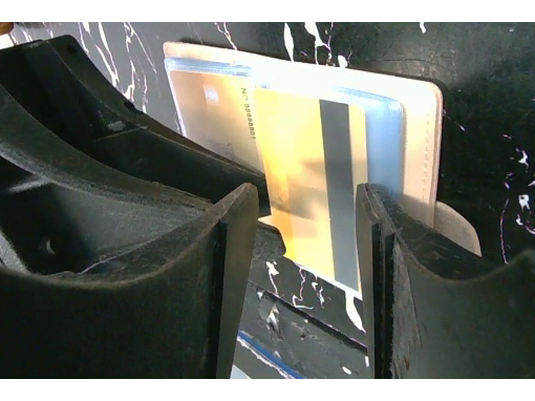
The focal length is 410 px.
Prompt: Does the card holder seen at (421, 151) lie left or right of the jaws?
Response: right

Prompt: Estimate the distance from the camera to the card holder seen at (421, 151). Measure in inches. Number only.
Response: 5.1

